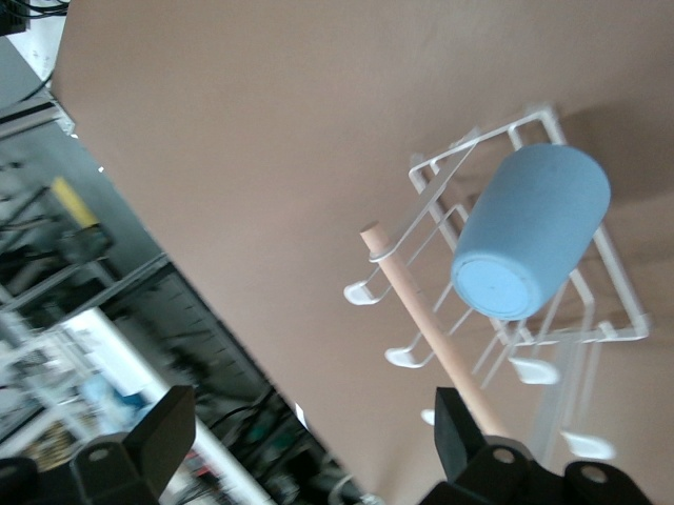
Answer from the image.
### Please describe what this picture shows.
A robot gripper with two black fingers is positioned over a light brown surface on which a white wire rack with a wooden bar holds a blue cup, with a cluttered area of equipment visible to the left.

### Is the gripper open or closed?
The gripper is open.

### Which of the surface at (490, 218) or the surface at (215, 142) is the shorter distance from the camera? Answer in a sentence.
I'd say the surface at (490, 218).

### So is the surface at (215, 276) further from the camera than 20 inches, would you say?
yep

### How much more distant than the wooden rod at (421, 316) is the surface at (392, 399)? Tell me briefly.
By about 16.6 inches.

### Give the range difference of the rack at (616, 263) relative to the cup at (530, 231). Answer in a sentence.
The rack at (616, 263) is farther by 4.9 inches.

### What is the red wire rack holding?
The wire rack is white, and it holds a blue cup.

